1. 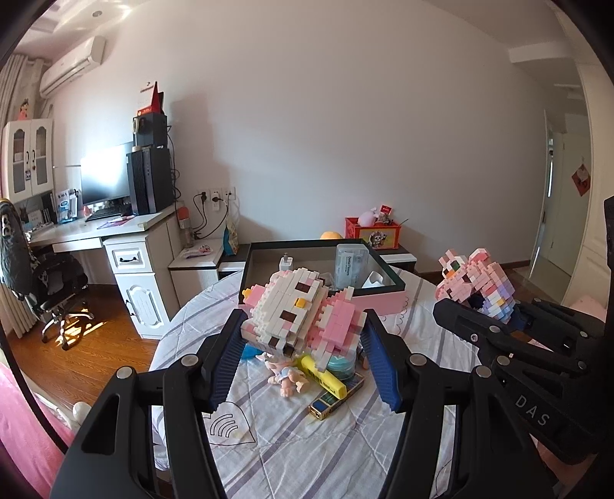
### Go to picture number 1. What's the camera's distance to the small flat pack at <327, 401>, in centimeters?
Around 22.6 centimetres.

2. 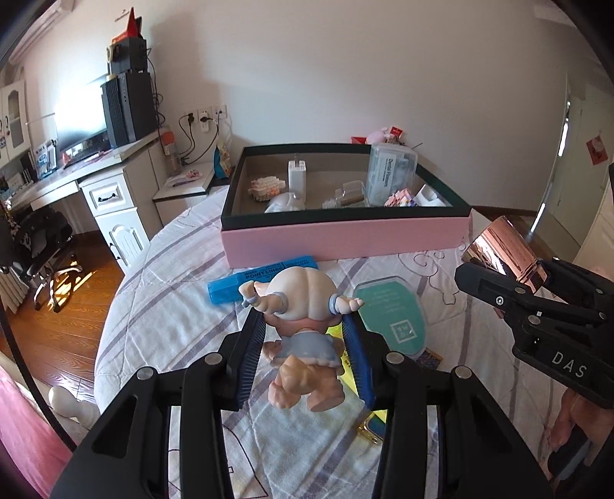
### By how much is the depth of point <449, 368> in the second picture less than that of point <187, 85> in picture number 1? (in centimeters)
99.8 centimetres.

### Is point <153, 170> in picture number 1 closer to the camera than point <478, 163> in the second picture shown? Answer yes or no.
Yes.

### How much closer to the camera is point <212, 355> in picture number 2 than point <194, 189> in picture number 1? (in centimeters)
133.6 centimetres.

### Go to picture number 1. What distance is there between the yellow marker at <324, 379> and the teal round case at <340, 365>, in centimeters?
Around 2.8 centimetres.

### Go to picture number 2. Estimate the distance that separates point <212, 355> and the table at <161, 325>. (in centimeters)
Around 13.2 centimetres.

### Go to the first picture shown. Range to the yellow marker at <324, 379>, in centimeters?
Around 23.8 centimetres.

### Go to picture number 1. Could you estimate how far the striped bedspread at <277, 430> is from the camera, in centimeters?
Around 19.9 centimetres.

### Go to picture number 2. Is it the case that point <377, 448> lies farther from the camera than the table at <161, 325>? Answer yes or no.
No.

